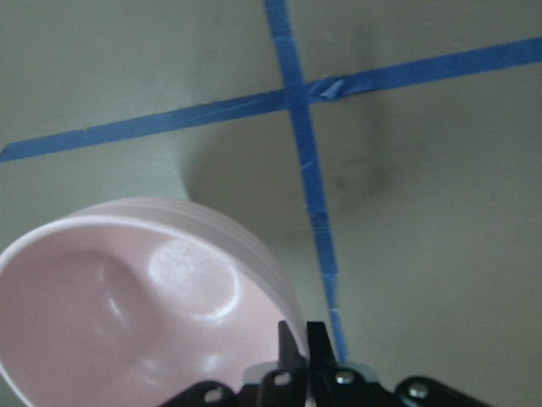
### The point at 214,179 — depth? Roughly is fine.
211 millimetres.

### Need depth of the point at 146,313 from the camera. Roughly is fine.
186 millimetres.

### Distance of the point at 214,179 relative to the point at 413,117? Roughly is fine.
104 millimetres.

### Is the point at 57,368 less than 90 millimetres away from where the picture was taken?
No.

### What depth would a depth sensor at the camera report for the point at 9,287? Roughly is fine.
132 millimetres.

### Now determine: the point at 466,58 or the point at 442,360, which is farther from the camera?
The point at 442,360.

